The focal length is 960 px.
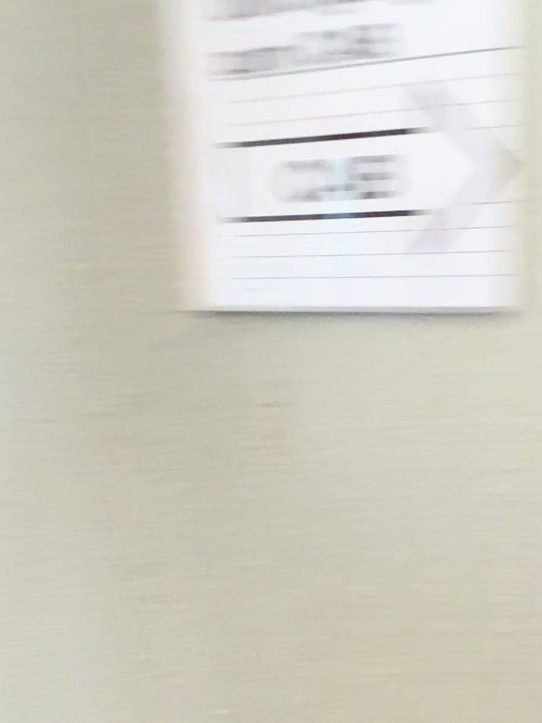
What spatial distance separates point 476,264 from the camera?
0.55 m

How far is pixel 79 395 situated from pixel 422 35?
35 cm

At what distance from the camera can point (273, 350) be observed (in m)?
0.62

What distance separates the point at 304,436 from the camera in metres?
0.62

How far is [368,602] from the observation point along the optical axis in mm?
620

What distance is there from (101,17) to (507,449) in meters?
0.38

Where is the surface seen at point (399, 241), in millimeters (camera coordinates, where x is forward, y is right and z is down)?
(569, 76, -70)

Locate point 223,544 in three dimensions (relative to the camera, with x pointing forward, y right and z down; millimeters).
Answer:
(666, -33, 128)

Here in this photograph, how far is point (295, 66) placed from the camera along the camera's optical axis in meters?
0.58

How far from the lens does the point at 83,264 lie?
0.69 metres

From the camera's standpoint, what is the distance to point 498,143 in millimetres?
534

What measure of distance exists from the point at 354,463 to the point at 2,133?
346mm

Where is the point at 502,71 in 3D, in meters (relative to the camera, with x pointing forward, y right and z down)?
(0.53, 0.13, -0.16)

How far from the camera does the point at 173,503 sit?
68cm

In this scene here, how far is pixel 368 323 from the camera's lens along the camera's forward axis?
0.59m

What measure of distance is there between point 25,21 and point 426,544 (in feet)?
1.46

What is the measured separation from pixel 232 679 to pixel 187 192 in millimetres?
343
